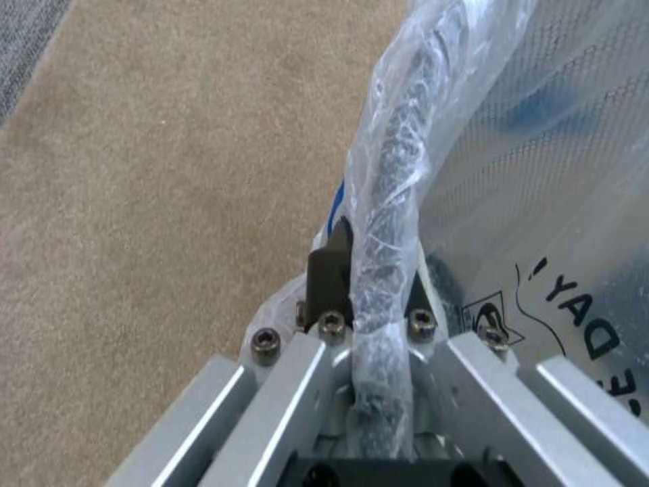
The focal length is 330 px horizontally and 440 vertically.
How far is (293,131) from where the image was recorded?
0.422 metres

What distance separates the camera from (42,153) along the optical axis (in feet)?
1.140

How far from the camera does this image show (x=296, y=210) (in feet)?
1.288

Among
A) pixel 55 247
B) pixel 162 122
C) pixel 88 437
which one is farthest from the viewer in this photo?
pixel 162 122

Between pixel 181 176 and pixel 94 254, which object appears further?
pixel 181 176

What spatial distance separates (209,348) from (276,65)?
0.291 m

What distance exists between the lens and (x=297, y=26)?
0.472m

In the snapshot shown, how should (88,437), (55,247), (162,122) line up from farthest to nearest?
(162,122) → (55,247) → (88,437)

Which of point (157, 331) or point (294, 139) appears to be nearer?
point (157, 331)

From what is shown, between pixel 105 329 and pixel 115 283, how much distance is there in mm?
35

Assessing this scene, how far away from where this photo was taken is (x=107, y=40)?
401 millimetres

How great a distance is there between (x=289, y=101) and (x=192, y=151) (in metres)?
0.133

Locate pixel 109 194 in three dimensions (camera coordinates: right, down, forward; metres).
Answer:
(-0.234, -0.042, 0.351)

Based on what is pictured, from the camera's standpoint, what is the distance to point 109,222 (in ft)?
1.124

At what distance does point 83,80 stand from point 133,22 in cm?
8.7

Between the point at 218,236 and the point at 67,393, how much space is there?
17.4cm

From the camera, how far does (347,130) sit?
0.441m

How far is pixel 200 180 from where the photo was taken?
0.378 m

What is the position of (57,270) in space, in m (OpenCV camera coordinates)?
(-0.265, 0.018, 0.320)

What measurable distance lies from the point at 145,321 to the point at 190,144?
0.161 metres

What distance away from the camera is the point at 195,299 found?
34.1 centimetres

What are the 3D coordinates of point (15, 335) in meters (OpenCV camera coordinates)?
(-0.286, 0.062, 0.298)

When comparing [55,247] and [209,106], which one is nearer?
[55,247]
